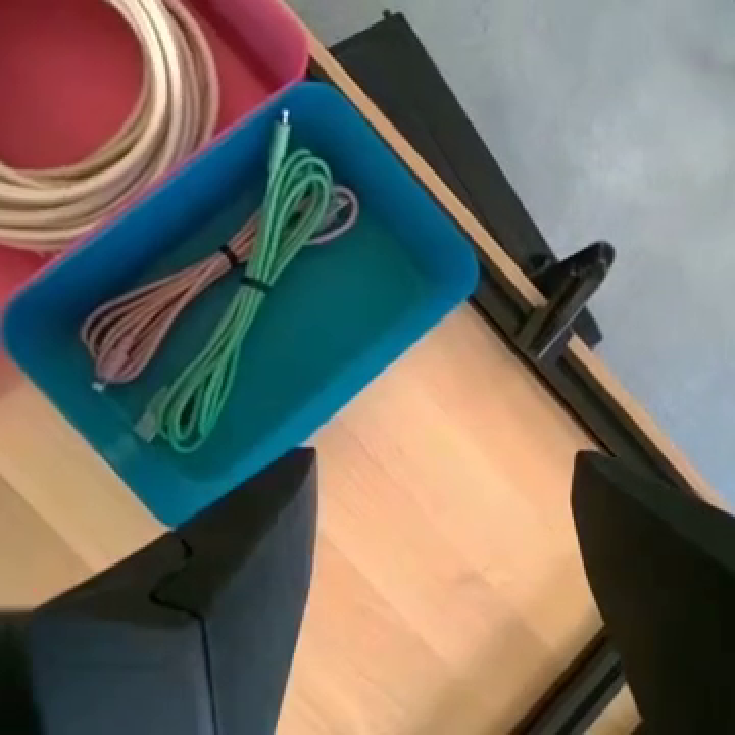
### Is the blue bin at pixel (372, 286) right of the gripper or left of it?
The blue bin at pixel (372, 286) lies to the gripper's left.

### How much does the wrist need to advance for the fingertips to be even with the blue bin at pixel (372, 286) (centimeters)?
Measured along the approach axis, the fingertips are short of the blue bin at pixel (372, 286) by 26.3 centimeters.

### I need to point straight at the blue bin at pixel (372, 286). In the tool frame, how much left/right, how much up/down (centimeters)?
In the tool frame, pointing the fingers straight at the blue bin at pixel (372, 286) calls for a shift of 2.1 centimeters left and 3.2 centimeters down.

